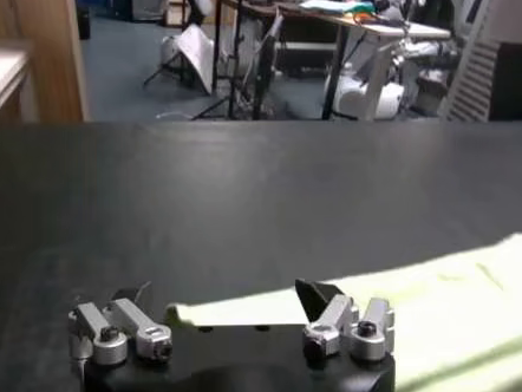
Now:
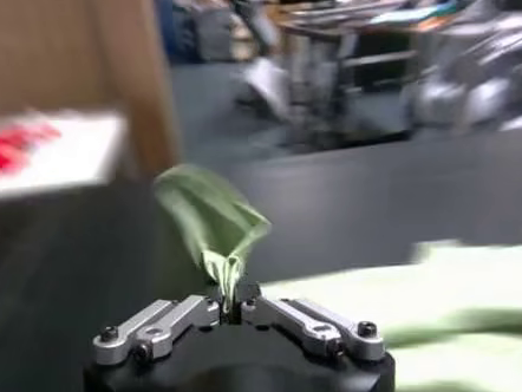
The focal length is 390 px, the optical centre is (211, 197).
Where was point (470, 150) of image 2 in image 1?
[363, 138]
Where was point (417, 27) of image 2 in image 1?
[342, 18]
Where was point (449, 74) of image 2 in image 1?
[363, 72]
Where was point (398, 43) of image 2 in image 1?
[323, 33]
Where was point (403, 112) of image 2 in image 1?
[319, 101]
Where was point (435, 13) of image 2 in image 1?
[359, 7]
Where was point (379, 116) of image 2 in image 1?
[298, 102]
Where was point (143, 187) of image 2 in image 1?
[30, 135]
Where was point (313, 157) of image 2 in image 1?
[218, 126]
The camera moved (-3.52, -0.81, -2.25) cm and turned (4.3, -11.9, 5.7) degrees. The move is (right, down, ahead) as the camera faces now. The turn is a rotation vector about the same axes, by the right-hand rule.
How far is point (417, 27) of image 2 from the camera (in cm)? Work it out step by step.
Match in image 1: (342, 18)
Lens distortion: small
Corrected for the turn = (342, 18) rotated by (-4.3, 11.9, -5.7) degrees = (415, 21)
Shift in y = 21 - 27 = -6 px, too small to triangulate
Estimated depth ≈ 159.0 cm
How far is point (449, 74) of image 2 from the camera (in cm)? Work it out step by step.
Match in image 1: (363, 72)
Lens distortion: small
Corrected for the turn = (363, 72) rotated by (-4.3, 11.9, -5.7) degrees = (447, 72)
Shift in x = 447 - 449 = -2 px, too small to triangulate
Estimated depth ≈ 274.6 cm
